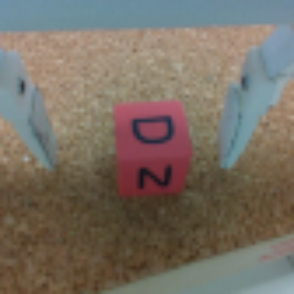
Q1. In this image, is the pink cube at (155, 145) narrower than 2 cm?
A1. no

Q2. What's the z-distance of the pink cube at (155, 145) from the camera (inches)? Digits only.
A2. 6.6

